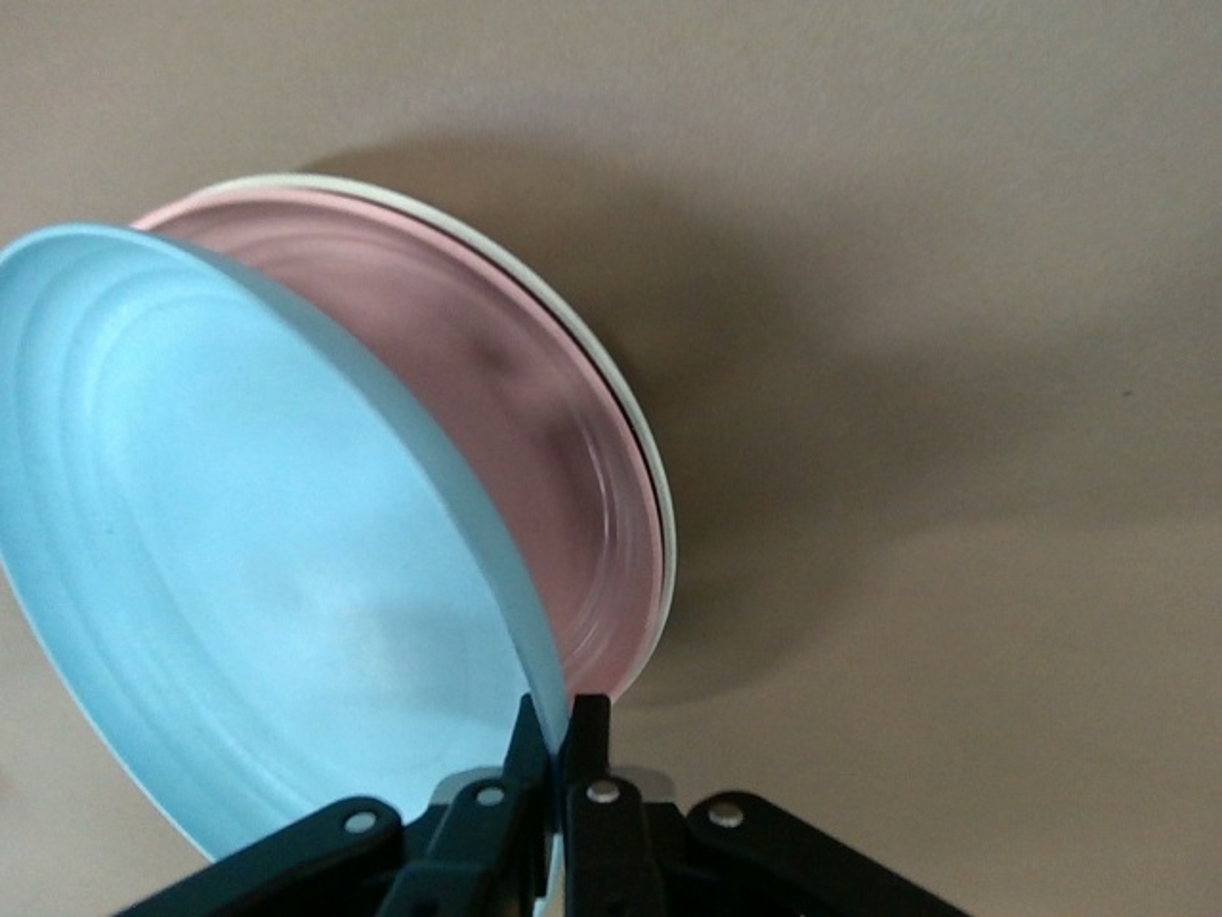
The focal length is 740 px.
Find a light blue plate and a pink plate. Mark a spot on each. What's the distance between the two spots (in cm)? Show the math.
Light blue plate: at (270, 577), depth ≈ 19.8 cm
Pink plate: at (503, 373), depth ≈ 19.2 cm
Gap across the image ≈ 8.4 cm
Depth gap = 19.8 - 19.2 = 0.6 cm
Distance = √(gap across the image² + depth gap²) = √(8.4² + 0.6²) = 8.4 cm
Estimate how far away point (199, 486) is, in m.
0.191
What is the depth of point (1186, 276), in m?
0.158
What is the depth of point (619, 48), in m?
0.168
